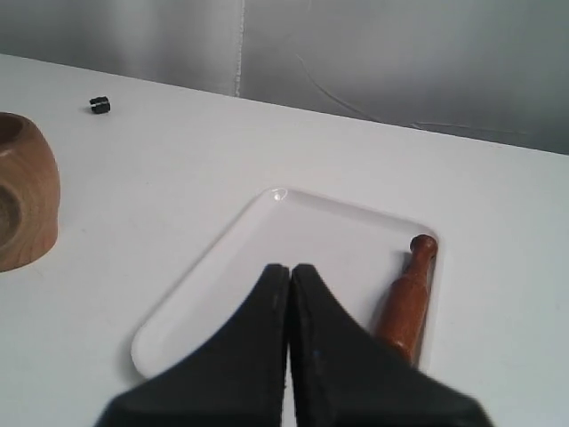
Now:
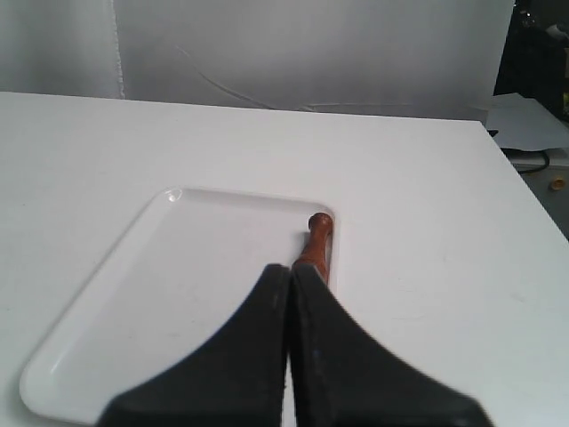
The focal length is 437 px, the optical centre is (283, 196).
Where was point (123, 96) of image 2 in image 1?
[237, 94]
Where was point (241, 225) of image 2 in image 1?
[341, 234]
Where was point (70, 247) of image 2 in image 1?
[184, 229]
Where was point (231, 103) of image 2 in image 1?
[338, 112]
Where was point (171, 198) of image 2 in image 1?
[276, 197]
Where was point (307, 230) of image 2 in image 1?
[408, 251]
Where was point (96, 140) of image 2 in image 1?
[212, 133]
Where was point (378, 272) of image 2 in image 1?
[482, 308]
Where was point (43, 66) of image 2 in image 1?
[172, 59]
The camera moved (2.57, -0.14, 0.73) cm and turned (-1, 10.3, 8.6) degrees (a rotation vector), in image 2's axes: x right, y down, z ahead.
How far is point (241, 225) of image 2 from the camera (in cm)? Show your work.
In image 1: (341, 234)
Lens distortion: small
Corrected for the turn = (341, 234) rotated by (1, -10.3, -8.6) degrees = (267, 223)
Parallax in x = 267 - 241 = 26 px
Pixels from centre = 267 - 283 = -16 px
Depth = (focal length * move right - pixels from centre * move ahead) / parallax = (437 * 2.57 - (-16) * 0.73) / 26 = (1123.09 - (-11.68)) / 26 = 1134.77 / 26 = 43.6 cm
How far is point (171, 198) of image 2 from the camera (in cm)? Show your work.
In image 1: (276, 197)
Lens distortion: small
Corrected for the turn = (276, 197) rotated by (1, -10.3, -8.6) degrees = (196, 196)
Parallax in x = 196 - 171 = 25 px
Pixels from centre = 196 - 283 = -87 px
Depth = (focal length * move right - pixels from centre * move ahead) / parallax = (437 * 2.57 - (-87) * 0.73) / 25 = (1123.09 - (-63.51)) / 25 = 1186.6 / 25 = 47.5 cm
